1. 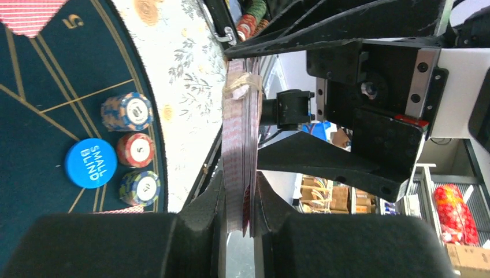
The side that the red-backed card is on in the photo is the left.
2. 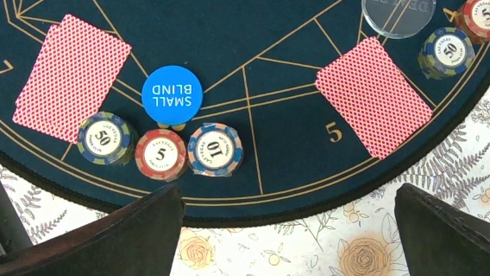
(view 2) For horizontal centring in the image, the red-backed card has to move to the left.
